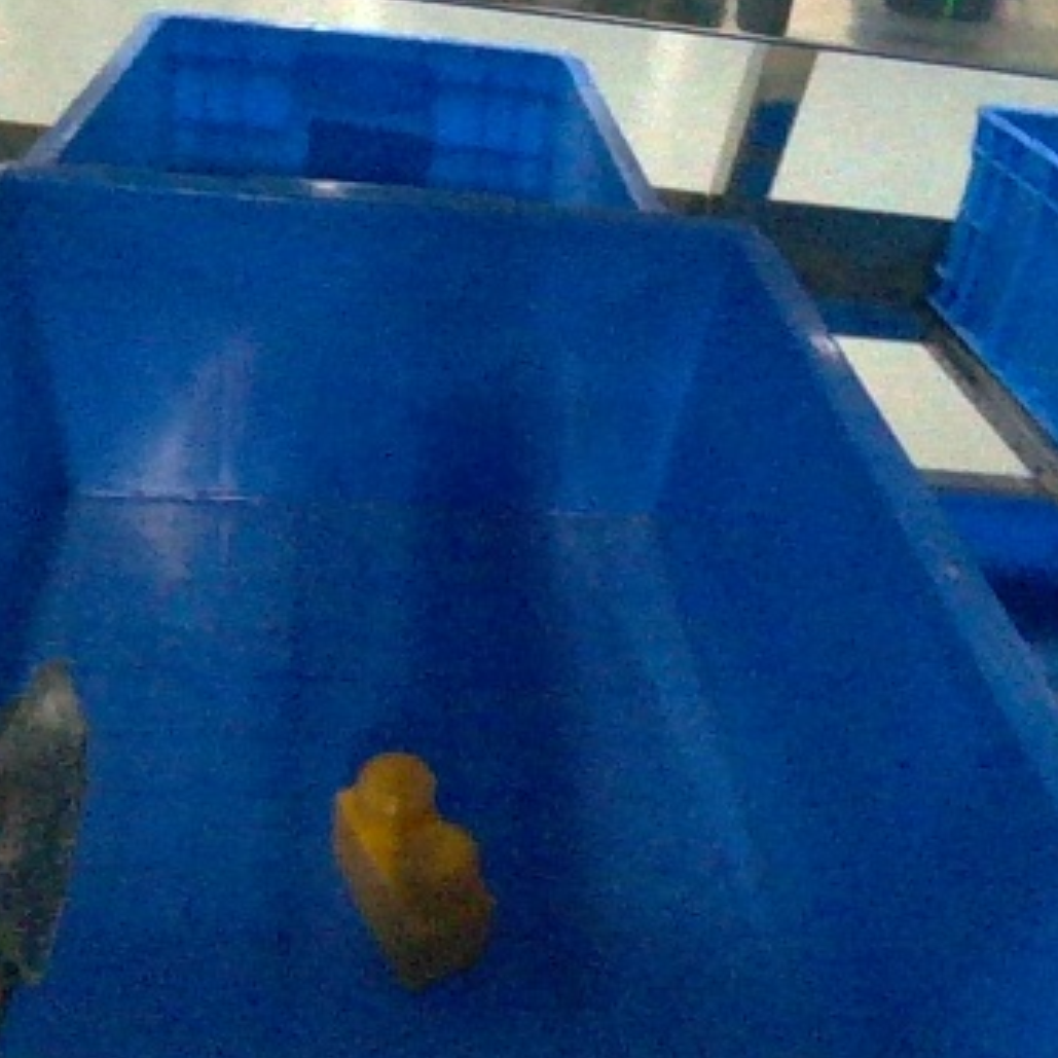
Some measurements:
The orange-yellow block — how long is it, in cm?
7.6 cm
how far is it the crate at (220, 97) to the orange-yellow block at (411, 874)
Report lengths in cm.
65.2 cm
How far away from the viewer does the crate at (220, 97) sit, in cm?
90.5 cm
